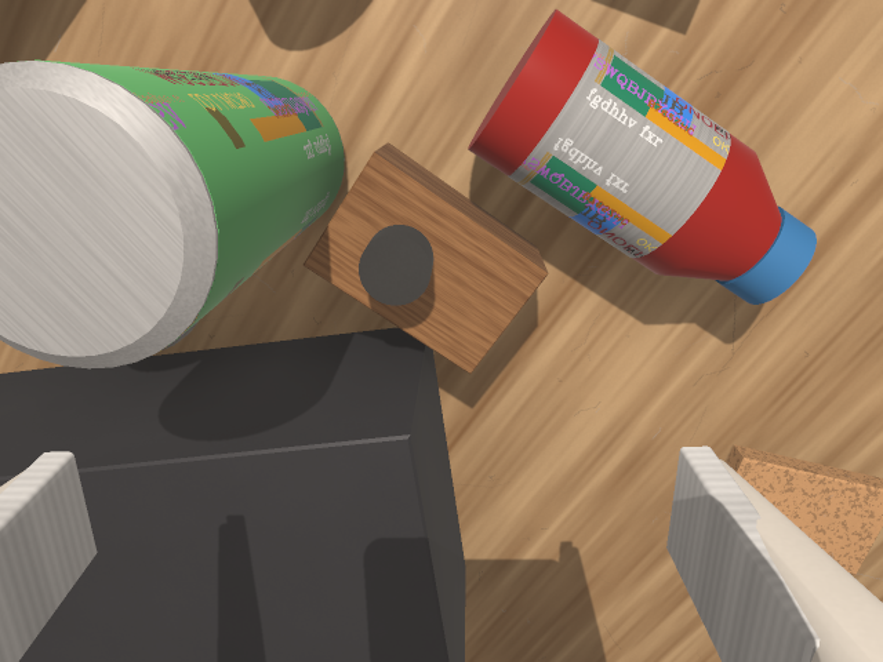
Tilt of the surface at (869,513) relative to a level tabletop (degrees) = 0
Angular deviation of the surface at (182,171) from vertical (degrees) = 45
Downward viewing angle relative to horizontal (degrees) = 70
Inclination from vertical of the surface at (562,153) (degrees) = 68
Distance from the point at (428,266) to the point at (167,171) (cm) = 9.4
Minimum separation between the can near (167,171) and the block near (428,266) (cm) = 0.5
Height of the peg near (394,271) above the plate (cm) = 1.6
